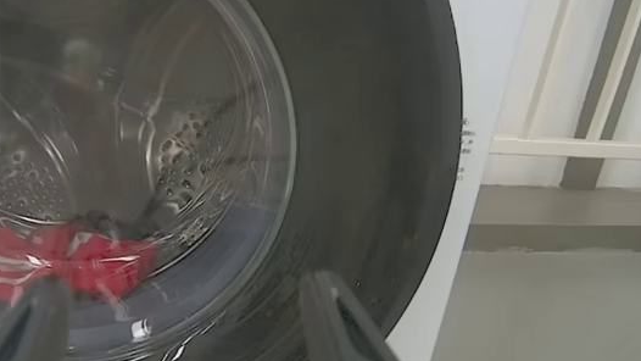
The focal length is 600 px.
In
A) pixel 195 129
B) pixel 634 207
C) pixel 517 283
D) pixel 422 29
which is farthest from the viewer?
pixel 634 207

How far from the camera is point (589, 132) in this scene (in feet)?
5.586

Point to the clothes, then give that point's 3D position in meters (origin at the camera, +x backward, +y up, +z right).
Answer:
(55, 259), at (-0.446, -0.062, -0.209)

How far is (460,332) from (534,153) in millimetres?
645

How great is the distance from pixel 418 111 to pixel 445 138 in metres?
0.024

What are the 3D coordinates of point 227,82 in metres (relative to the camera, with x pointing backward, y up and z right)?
(-0.389, 0.063, -0.060)

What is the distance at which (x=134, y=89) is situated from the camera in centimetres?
39.8

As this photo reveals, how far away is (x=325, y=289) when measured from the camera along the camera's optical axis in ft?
0.322

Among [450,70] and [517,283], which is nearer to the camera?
[450,70]

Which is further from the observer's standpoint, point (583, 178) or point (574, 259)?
point (583, 178)

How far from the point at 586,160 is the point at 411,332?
1.514 m

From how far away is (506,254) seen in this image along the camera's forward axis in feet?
4.844

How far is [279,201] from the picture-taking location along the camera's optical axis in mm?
399

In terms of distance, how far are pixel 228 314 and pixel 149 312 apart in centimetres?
6.4

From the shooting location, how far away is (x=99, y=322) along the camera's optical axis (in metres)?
0.421

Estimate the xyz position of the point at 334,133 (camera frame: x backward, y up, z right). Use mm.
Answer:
(-364, 27, 8)

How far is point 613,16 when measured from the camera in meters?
1.662

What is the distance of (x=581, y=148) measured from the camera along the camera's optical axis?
1638 millimetres
